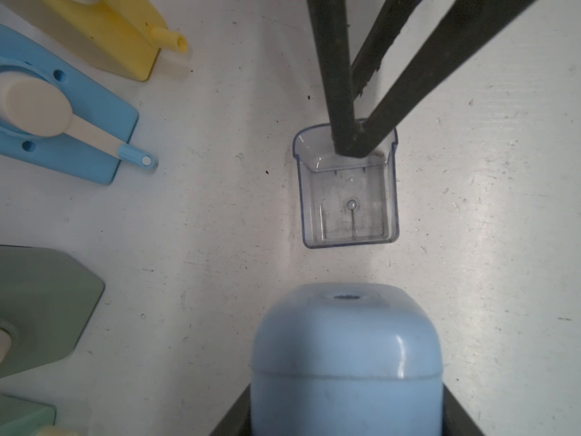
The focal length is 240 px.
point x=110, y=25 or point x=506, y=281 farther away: point x=110, y=25
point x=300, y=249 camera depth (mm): 159
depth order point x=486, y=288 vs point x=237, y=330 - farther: point x=237, y=330
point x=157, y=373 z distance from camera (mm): 179
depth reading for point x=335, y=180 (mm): 158
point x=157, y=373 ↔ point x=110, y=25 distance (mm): 212
